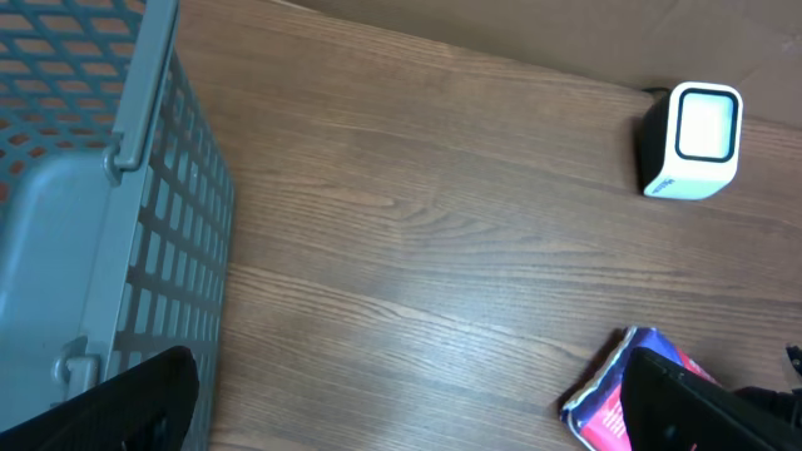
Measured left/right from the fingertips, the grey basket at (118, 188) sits 14.7 centimeters to the left.
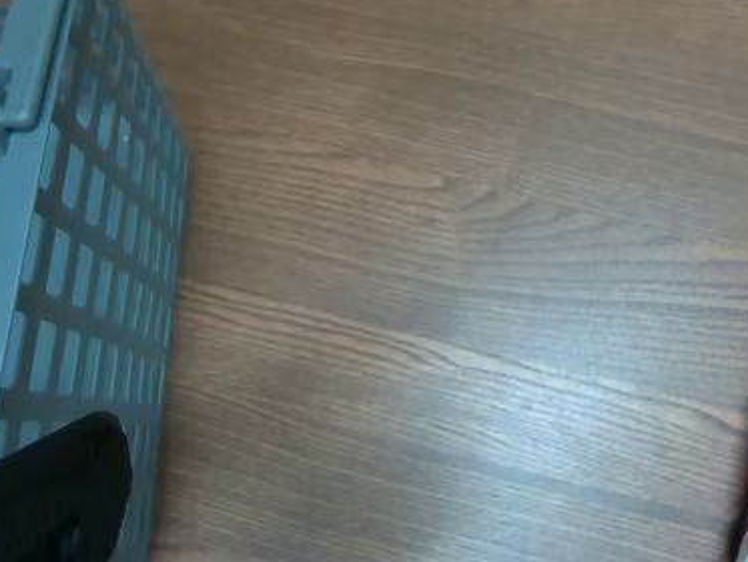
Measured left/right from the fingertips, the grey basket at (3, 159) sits 14.7 centimeters to the left.
